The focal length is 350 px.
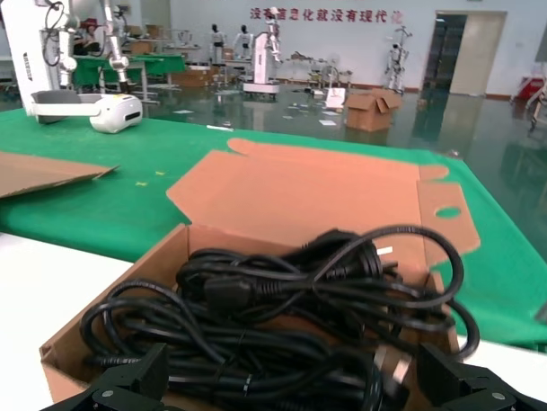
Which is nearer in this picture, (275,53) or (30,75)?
(30,75)

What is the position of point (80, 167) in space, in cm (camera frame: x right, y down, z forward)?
(-32.0, -6.2, 57.8)

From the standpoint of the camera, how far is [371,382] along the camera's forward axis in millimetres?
137

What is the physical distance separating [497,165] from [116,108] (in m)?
3.62

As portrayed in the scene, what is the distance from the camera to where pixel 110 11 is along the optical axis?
2.37 meters

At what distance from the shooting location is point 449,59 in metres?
6.25

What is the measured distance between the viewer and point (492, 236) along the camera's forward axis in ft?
1.47

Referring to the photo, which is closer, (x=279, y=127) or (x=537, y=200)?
(x=537, y=200)

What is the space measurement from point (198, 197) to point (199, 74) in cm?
656.6

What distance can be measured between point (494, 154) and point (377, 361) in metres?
4.15

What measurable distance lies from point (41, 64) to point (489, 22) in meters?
6.75

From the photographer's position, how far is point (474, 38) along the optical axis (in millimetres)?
6071

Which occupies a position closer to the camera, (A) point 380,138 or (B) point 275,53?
(A) point 380,138

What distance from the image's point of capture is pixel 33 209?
0.44 metres

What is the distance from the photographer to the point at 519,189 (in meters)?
2.85

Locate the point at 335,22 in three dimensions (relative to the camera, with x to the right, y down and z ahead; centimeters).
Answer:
(113.1, -333.3, 644.1)

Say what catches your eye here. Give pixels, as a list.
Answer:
- cables (280, 291)

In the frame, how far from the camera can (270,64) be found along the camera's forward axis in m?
5.63
